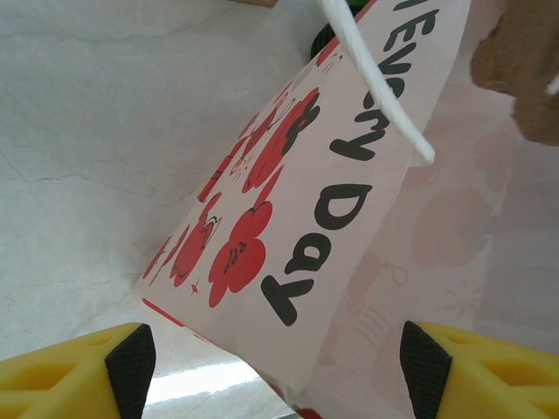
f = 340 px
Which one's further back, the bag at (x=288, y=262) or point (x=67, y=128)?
Point (x=67, y=128).
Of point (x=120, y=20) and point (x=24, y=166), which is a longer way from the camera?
Point (x=120, y=20).
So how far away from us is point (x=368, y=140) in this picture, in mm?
100 millimetres.
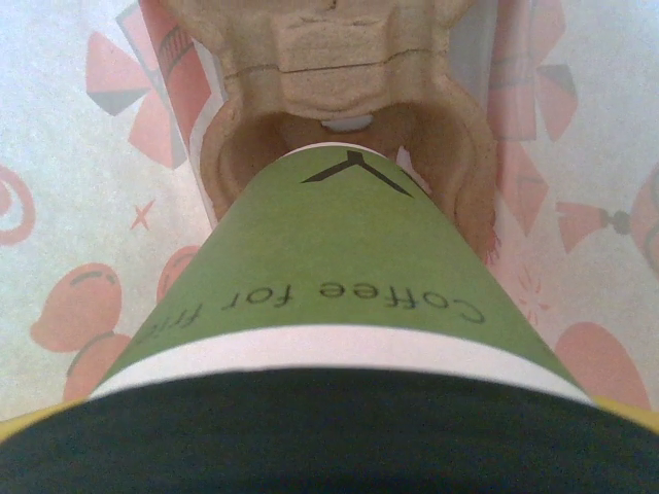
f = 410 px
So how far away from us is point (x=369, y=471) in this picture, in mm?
43 millimetres.
